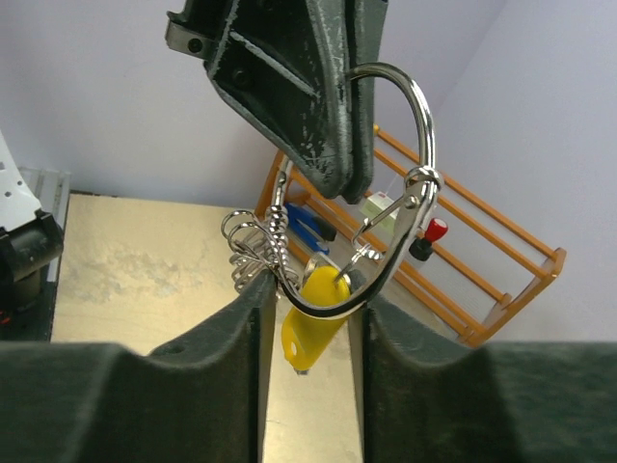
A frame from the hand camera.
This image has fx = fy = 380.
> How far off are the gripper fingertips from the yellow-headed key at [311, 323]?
Estimated at 1.9cm.
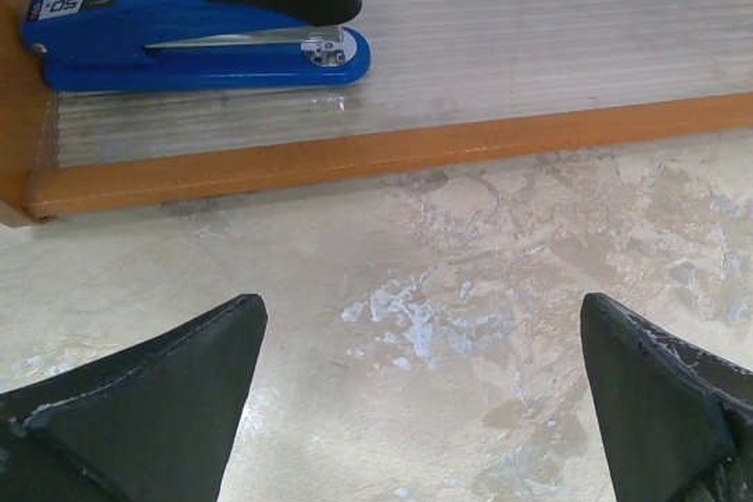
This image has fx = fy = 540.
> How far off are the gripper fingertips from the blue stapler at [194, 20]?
Estimated at 18.1cm.
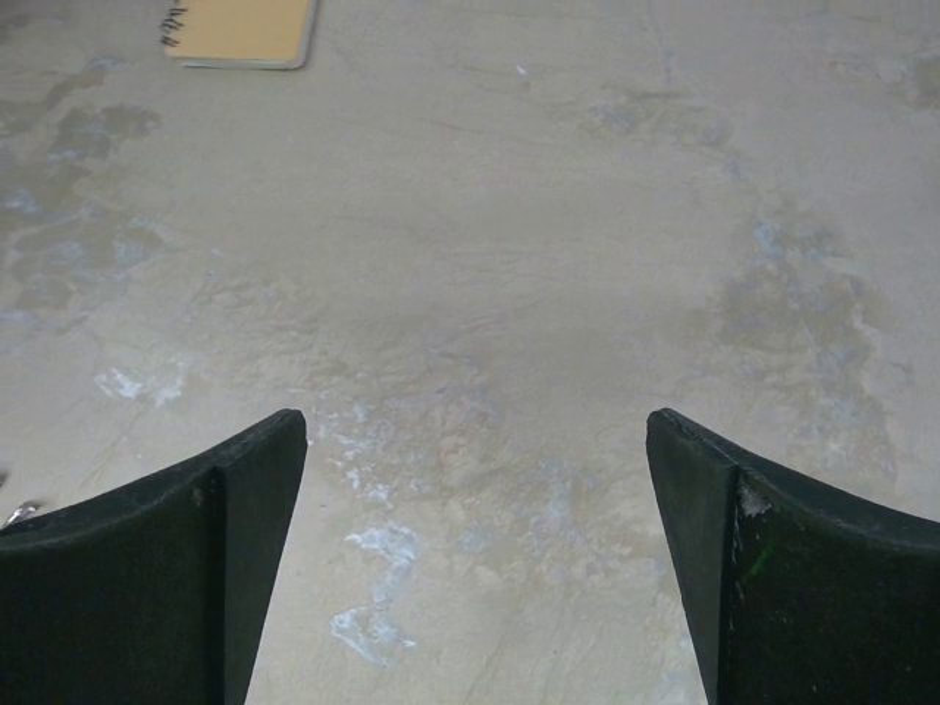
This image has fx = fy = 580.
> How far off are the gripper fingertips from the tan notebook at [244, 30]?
Estimated at 32.6cm.
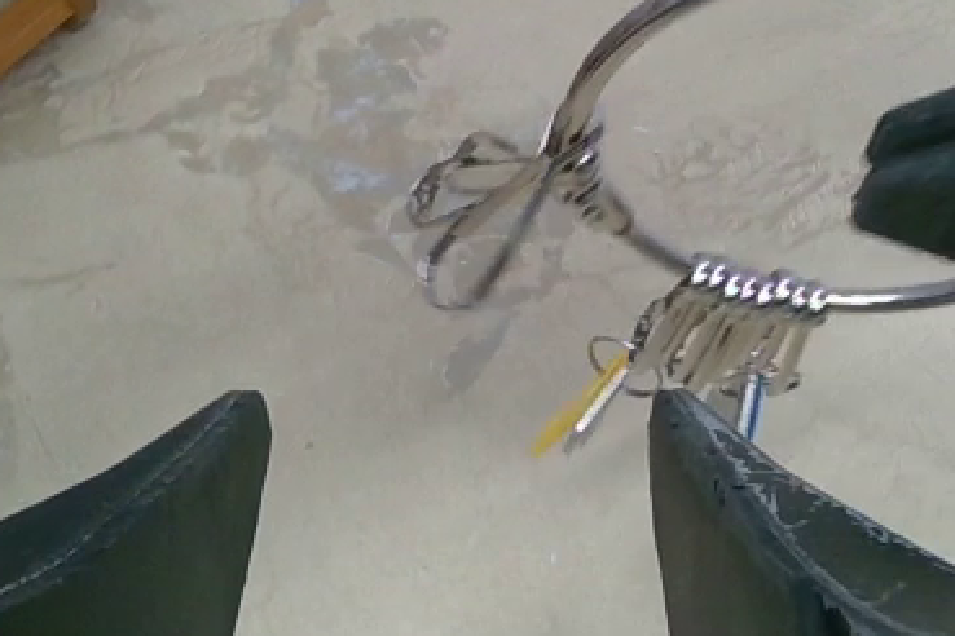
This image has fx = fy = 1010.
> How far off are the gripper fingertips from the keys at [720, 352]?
Estimated at 6.9cm.
